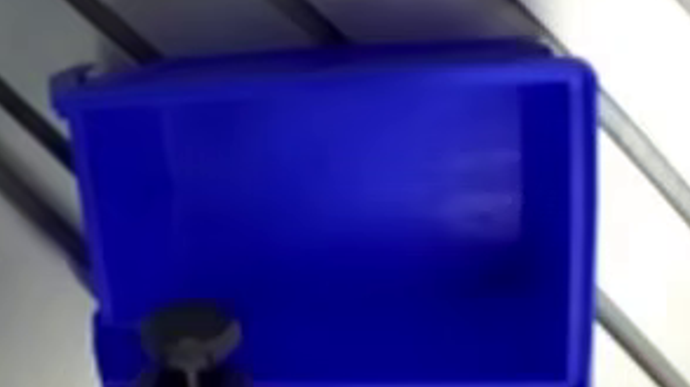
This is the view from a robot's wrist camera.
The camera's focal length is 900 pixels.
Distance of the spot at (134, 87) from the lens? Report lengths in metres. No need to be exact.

0.25

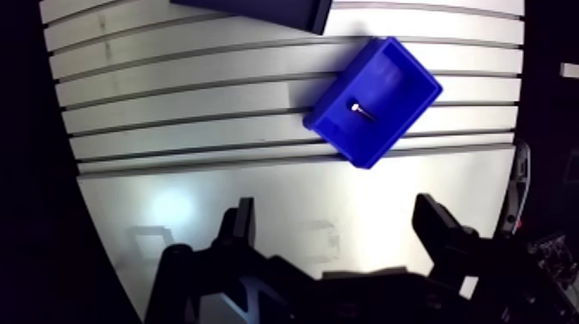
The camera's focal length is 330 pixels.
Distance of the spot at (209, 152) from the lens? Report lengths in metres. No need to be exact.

0.51

